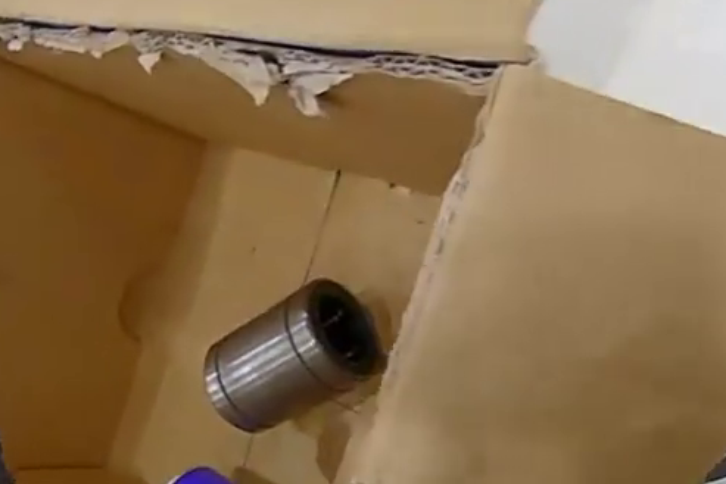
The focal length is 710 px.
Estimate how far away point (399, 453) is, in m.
0.13
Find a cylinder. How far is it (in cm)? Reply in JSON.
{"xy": [287, 353], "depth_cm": 31.5}
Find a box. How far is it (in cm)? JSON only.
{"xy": [64, 205], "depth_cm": 38.2}
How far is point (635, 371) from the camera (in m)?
0.13
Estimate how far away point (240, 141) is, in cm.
39.5
